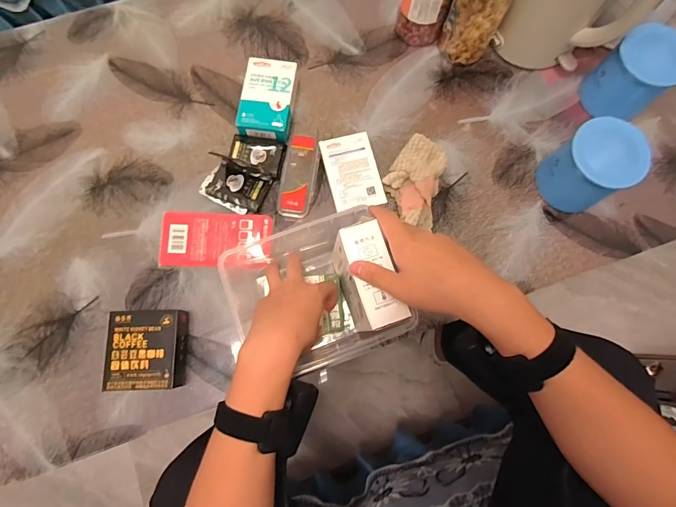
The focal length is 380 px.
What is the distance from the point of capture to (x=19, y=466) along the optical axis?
495 mm

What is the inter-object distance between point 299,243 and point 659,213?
55.8cm

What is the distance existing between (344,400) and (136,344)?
603 mm

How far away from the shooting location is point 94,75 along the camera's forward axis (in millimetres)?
626

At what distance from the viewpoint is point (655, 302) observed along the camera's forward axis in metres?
1.038

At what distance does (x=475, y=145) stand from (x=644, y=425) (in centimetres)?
43.0

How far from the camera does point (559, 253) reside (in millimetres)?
573

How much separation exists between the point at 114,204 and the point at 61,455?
351 millimetres

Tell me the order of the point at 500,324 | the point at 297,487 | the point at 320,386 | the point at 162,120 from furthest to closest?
the point at 320,386 > the point at 297,487 > the point at 162,120 > the point at 500,324

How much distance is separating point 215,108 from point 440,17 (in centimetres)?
39.0

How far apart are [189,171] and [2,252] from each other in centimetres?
29.1

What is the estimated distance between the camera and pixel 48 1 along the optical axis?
3.318 feet

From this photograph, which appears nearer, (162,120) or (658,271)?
(162,120)

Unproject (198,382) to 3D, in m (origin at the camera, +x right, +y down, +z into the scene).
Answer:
(-0.193, 0.178, 0.525)

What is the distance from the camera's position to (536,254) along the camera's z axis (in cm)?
57.8

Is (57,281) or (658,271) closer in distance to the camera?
(57,281)

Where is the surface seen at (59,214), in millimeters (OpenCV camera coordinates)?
(-419, -59, 571)

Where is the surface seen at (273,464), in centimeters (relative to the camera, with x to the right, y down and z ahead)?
(-5.9, 19.2, 34.6)

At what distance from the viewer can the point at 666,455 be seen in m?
0.294

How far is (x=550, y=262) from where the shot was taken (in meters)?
0.572

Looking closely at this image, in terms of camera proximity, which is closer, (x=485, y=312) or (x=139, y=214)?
(x=485, y=312)

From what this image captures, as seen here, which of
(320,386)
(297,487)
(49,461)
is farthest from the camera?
(320,386)

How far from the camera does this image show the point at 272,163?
1.899 feet
